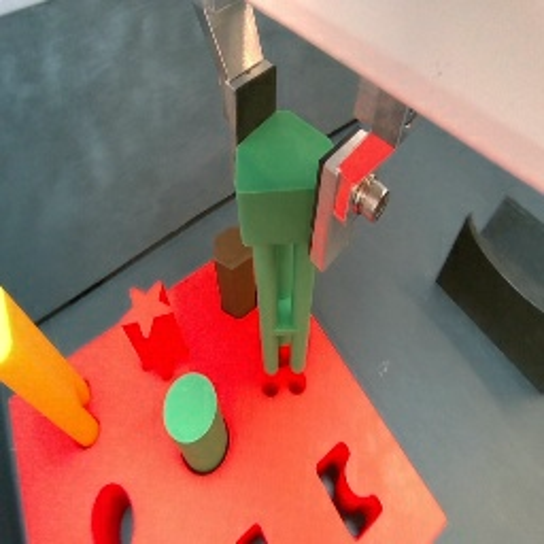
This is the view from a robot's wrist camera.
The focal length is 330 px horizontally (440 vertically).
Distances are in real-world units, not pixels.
Prompt: What distance is there between the spot at (115, 249) and the spot at (358, 464)?
Response: ~29.3 centimeters

Prompt: In terms of distance to the camera, which is greater: the spot at (243, 351) or the spot at (56, 270)?
Response: The spot at (56, 270)

Prompt: So how far away from us is the spot at (115, 249) in this picture?
Response: ~36.6 centimeters

Prompt: Compute the norm of the vector from the spot at (243, 351) to the spot at (338, 88).
Response: ~33.1 centimeters

Prompt: From where this photo was taken, how far away is the spot at (423, 334)?
Response: ~32.6 centimeters

Prompt: Which has the larger distance to the camera, the spot at (77, 69) or the spot at (338, 88)?
Response: The spot at (338, 88)

Prompt: please estimate depth for the spot at (358, 464)
Response: ~22.8 centimeters

